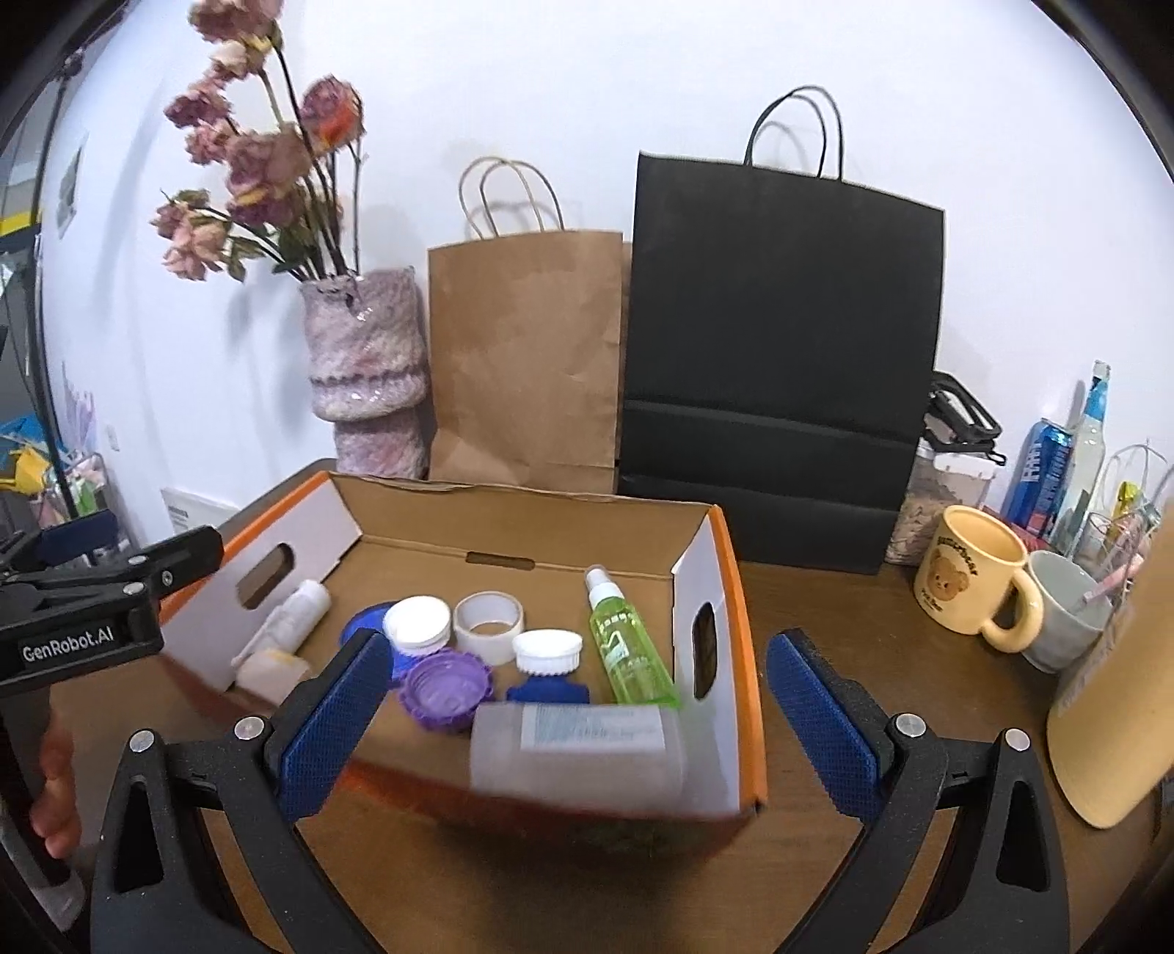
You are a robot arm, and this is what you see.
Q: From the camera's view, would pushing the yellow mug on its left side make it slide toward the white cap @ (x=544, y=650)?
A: no
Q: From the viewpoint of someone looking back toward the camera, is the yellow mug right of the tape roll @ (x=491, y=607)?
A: no
